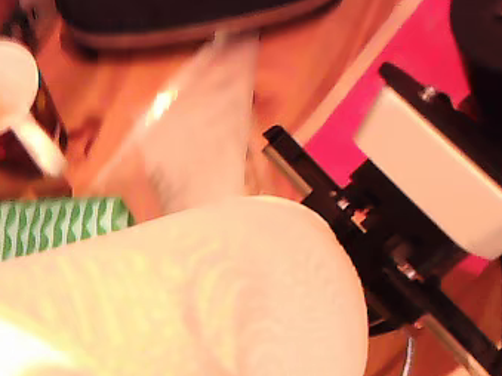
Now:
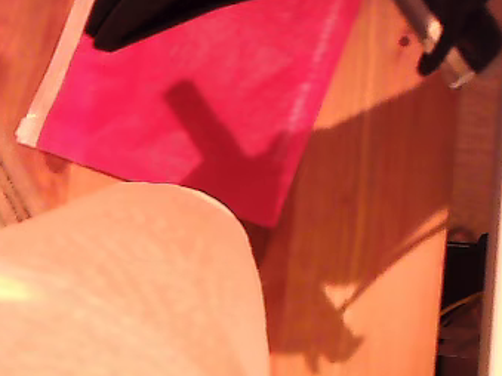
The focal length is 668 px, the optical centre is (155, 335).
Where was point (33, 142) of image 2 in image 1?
hidden
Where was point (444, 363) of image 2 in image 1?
out of view
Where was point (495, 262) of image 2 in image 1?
out of view
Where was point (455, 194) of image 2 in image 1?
out of view
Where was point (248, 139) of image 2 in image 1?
hidden
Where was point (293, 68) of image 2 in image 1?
out of view
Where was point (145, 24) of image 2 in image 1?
moved
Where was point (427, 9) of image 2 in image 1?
moved
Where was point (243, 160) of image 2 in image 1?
hidden
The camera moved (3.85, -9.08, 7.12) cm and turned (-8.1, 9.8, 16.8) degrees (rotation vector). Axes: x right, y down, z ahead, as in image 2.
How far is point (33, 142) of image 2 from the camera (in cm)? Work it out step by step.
In image 1: hidden, so can't triangulate
Estimated depth ≈ 42.2 cm
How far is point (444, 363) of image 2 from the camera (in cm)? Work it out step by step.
In image 1: out of view, so can't triangulate
Estimated depth ≈ 38.3 cm
